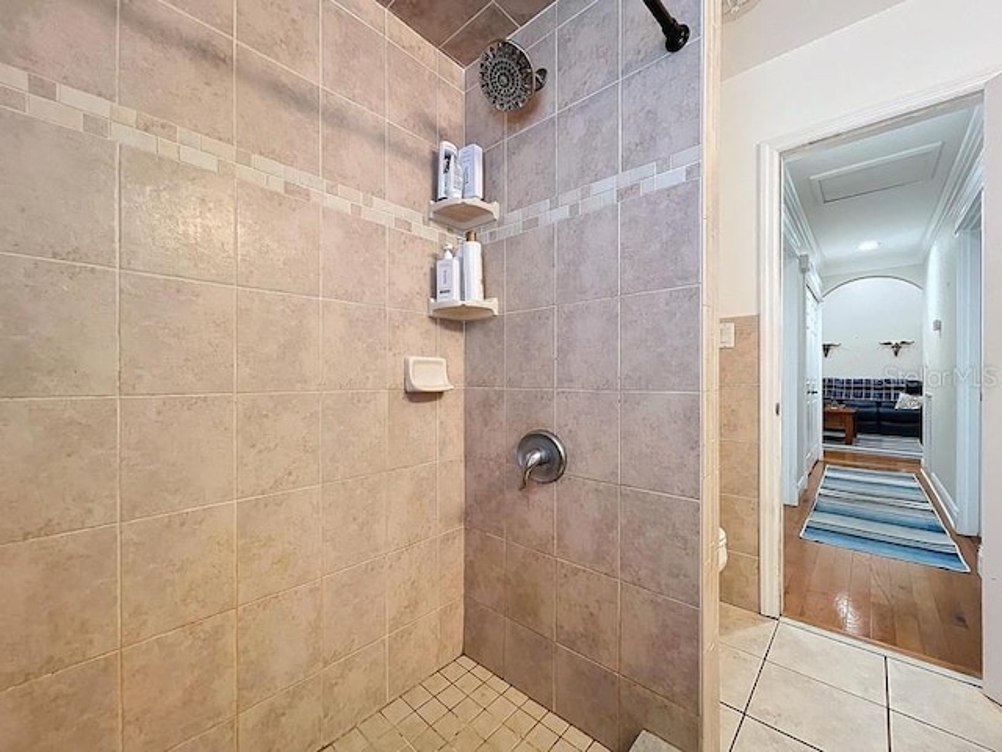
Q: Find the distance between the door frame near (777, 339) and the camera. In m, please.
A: 2.05m
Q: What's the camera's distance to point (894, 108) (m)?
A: 1.79m
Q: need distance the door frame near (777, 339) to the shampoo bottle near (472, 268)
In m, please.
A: 1.32m
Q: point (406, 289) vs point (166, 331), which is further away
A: point (406, 289)
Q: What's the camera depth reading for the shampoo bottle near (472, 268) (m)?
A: 1.63m
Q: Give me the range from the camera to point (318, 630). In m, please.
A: 1.42m
